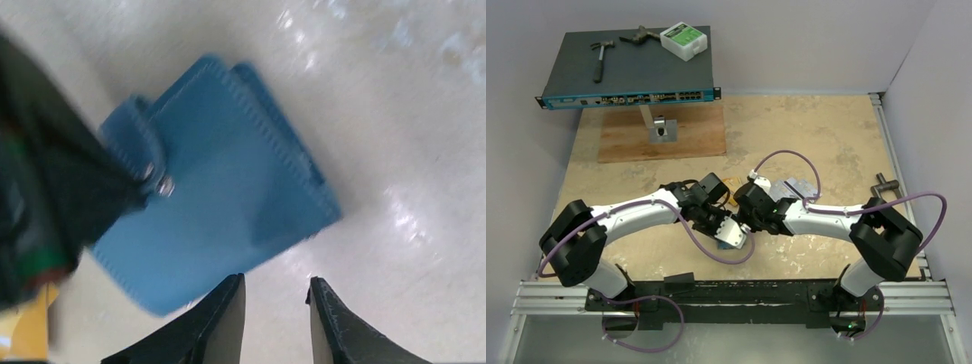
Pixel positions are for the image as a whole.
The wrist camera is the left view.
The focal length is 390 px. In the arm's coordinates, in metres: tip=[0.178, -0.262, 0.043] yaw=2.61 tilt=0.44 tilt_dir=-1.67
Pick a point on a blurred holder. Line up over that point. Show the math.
Blurred holder: at (216, 181)
Where the gripper would land: (286, 257)
Offset right in the image: about -0.028 m
Offset up in the image: about 0.032 m
Image right, in the arm's axes = (cos(yaw), sin(yaw)) = (cos(2.61), sin(2.61)) = (-0.862, 0.507)
Image up, in the arm's axes = (-sin(yaw), cos(yaw)) = (-0.507, -0.862)
Move = offset right * image right + offset up * image up = -0.028 * (-0.862, 0.507) + 0.032 * (-0.507, -0.862) = (0.008, -0.042) m
Target = tip + move = (0.178, -0.262) + (0.008, -0.042) = (0.186, -0.304) m
Length of the move = sqrt(0.008^2 + (-0.042)^2) = 0.043 m
Lined up already (within 0.02 m)? 0.043 >= 0.02, so no
